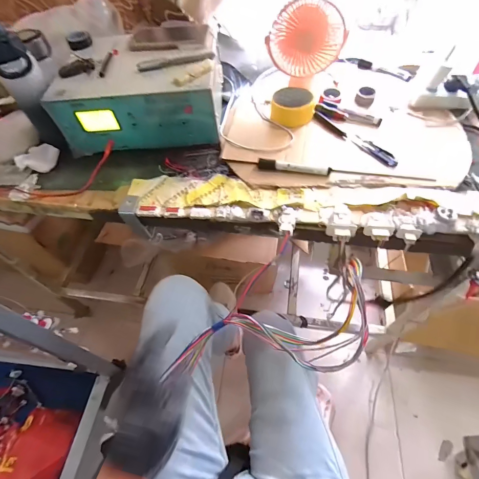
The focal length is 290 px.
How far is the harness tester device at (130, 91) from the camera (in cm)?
61.9
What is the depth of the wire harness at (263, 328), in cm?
45.3
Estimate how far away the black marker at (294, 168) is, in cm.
52.1
